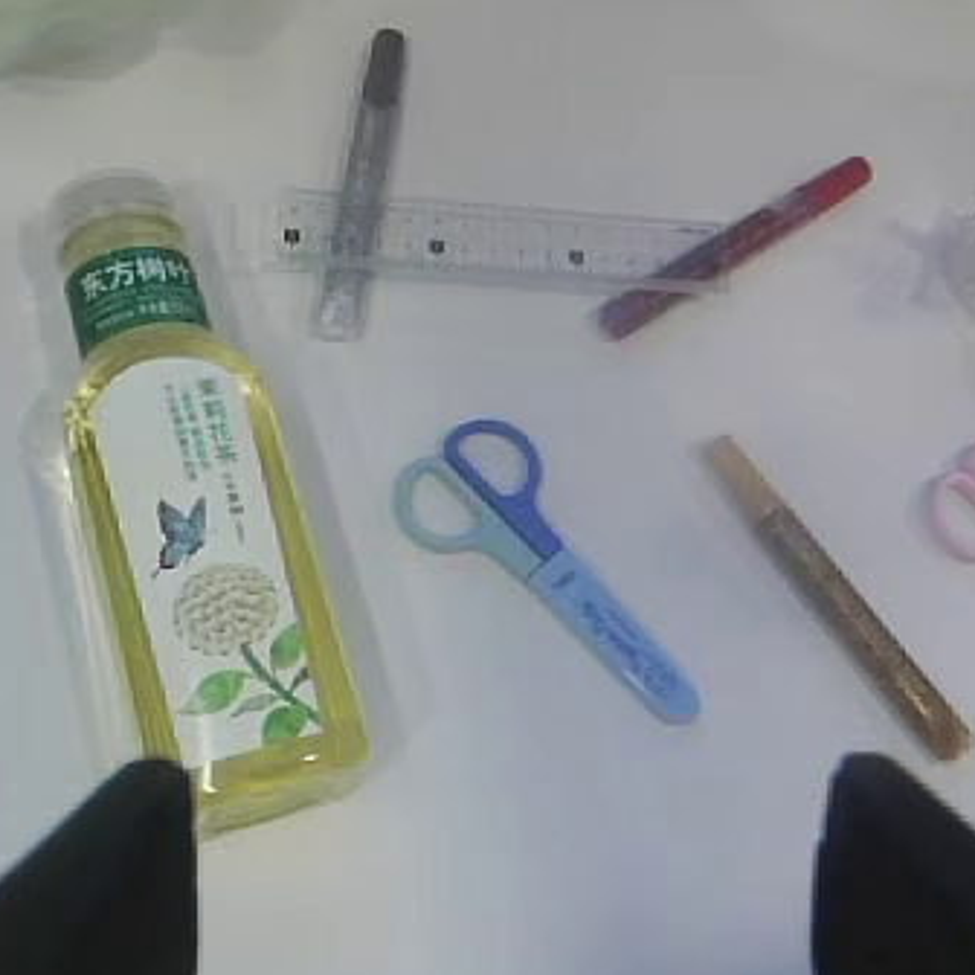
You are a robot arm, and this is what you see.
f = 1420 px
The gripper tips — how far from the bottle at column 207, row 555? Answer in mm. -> Roughly 279 mm.
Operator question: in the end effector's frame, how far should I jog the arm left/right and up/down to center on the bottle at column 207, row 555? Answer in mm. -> Left: 79 mm, then down: 86 mm.
